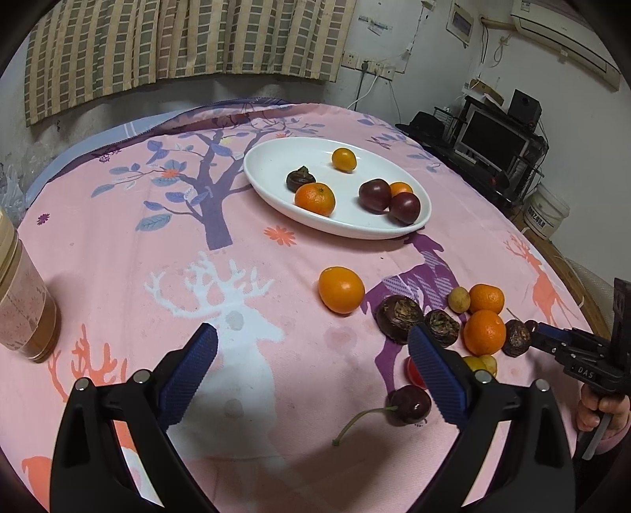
<question>In image coordinates where x increases rightward, what sign, negative or positive, does the horizontal displacement from the loose orange at pixel [341, 289] to the monitor have?</question>
<answer>positive</answer>
<question>If the picture were rotated 270 degrees clockwise, would the monitor appear below or above the loose orange at pixel [341, 289]?</question>
<answer>above</answer>
<question>If this were one lens of a stereo pair, which would show the smaller disparity between left and right images: the monitor or the stemmed cherry at pixel [410, 406]?</question>
<answer>the monitor</answer>
<question>Switching sharp focus from the loose orange at pixel [341, 289] to the monitor, should the focus distance move farther or nearer?</question>
<answer>farther</answer>
<question>If the picture were flipped upside down, would the loose orange at pixel [341, 289] be above the monitor?</question>
<answer>yes</answer>
